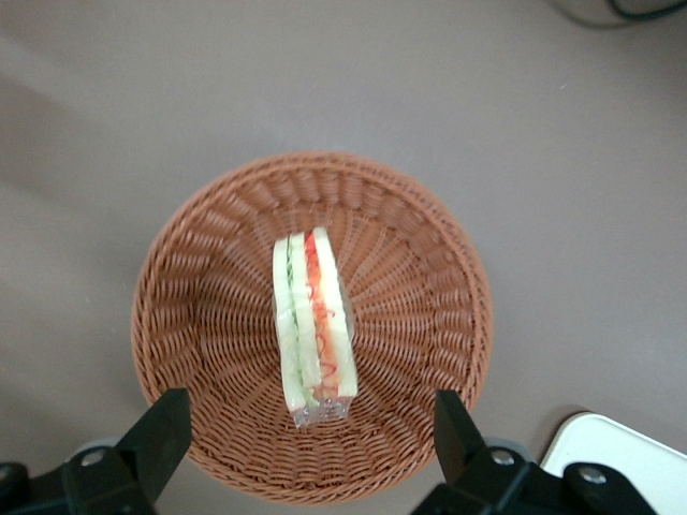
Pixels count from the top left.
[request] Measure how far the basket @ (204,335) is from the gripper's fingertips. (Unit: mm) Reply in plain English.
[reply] About 244mm.
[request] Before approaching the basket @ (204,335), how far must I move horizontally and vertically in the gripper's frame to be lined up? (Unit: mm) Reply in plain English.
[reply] Move 115mm to the left and 48mm down.
